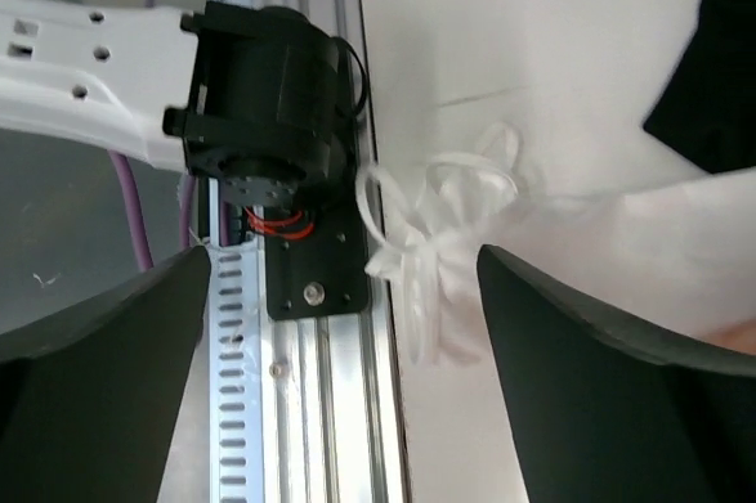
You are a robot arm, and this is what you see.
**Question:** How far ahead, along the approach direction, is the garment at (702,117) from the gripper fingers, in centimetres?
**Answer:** 13.3 centimetres

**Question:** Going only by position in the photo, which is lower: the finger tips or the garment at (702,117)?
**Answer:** the finger tips

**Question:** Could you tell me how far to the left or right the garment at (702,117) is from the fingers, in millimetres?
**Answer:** right: 202 millimetres

